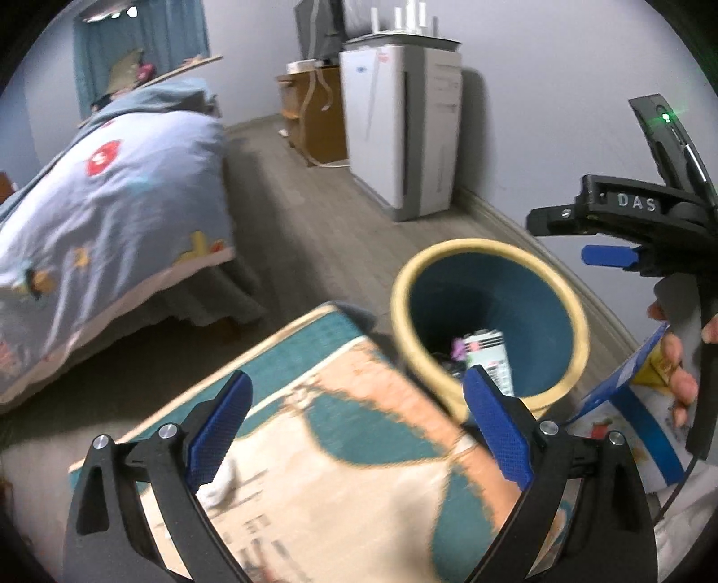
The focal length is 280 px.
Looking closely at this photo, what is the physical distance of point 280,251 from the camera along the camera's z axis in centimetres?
81.0

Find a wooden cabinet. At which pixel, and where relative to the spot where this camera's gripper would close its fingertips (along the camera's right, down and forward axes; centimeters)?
[310, 112], offset (-22.4, -86.8, 90.7)

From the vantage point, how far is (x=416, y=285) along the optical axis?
35.1 cm

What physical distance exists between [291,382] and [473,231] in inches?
30.56

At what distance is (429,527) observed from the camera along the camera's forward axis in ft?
0.577

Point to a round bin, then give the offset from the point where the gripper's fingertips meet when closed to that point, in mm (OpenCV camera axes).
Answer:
(556, 292), offset (279, -41, 189)

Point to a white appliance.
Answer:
[403, 130]

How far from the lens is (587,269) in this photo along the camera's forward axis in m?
0.536

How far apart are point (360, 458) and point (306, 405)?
0.257 feet

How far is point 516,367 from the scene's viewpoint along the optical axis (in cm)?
43.2

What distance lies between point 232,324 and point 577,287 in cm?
88.3

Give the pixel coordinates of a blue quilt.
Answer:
(103, 202)

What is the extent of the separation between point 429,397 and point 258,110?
9.809 feet

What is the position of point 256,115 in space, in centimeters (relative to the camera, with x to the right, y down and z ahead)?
(-104.9, -185.3, 223.1)

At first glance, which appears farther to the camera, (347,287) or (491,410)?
(347,287)

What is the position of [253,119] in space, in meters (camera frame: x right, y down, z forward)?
(-1.089, -1.807, 2.252)

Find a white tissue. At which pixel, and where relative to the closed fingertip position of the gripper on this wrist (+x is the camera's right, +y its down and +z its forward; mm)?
(220, 482), offset (-137, 149, 70)

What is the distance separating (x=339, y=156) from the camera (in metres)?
1.258

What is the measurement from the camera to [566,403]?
0.438m

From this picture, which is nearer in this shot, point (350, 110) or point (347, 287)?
point (347, 287)

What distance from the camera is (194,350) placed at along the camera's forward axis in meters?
0.584

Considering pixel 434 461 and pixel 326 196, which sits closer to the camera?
pixel 434 461
